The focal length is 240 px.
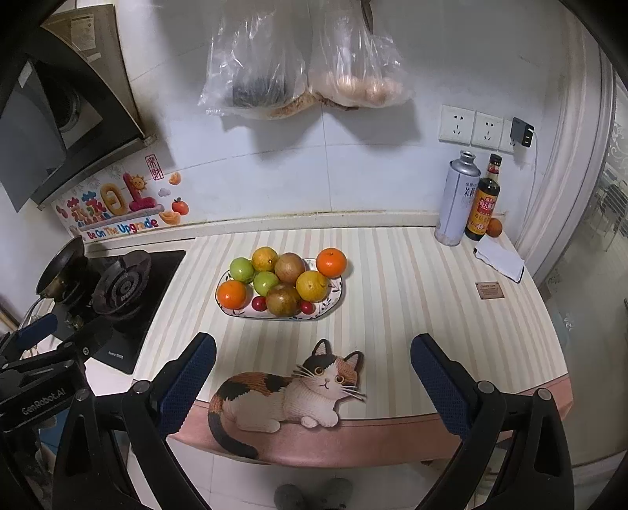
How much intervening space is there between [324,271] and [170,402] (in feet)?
1.373

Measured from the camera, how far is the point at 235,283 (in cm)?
48.4

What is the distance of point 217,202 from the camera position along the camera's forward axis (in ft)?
2.057

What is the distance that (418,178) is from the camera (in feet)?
1.753

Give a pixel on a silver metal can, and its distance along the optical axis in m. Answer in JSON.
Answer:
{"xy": [457, 200], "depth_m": 0.469}

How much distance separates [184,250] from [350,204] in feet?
1.661

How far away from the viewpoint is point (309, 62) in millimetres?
317

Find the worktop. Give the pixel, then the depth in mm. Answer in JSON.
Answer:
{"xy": [412, 314], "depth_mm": 452}

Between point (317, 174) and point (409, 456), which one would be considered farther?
point (317, 174)

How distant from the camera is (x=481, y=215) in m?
0.506

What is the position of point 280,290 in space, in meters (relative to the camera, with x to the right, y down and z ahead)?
(-0.059, 0.043, 0.449)

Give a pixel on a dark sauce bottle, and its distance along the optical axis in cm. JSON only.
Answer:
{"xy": [483, 204], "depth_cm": 48.7}

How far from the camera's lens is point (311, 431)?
325 millimetres

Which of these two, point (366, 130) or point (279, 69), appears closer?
point (279, 69)

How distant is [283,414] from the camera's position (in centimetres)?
35.0

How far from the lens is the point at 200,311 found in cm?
51.2

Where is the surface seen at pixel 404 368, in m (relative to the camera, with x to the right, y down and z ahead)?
(0.163, 0.180, 0.380)

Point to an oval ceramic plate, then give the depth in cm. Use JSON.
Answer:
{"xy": [338, 292], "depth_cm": 48.0}

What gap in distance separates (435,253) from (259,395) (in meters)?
0.512

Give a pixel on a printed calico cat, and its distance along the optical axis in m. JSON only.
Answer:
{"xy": [291, 392], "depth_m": 0.375}

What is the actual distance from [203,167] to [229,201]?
122 mm

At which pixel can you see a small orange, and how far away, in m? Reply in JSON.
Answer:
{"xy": [493, 226], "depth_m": 0.538}

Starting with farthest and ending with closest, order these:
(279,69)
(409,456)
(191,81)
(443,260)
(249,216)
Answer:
1. (249,216)
2. (443,260)
3. (191,81)
4. (279,69)
5. (409,456)
